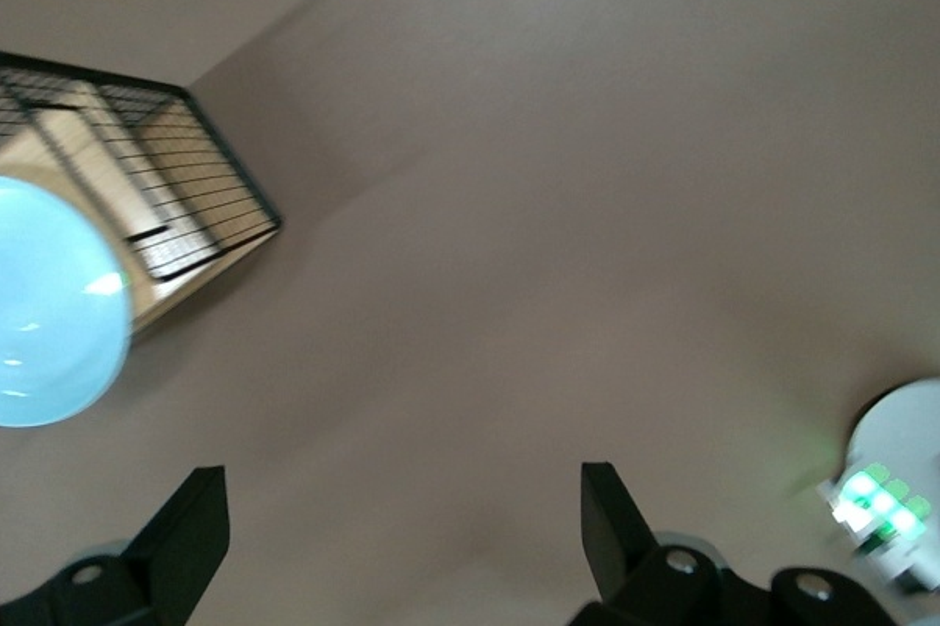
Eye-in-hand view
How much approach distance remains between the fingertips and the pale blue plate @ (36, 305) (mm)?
268 millimetres
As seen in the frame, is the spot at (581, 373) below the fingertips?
no
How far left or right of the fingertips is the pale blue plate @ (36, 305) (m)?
left by 0.278 metres
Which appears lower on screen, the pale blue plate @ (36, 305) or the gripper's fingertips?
the gripper's fingertips
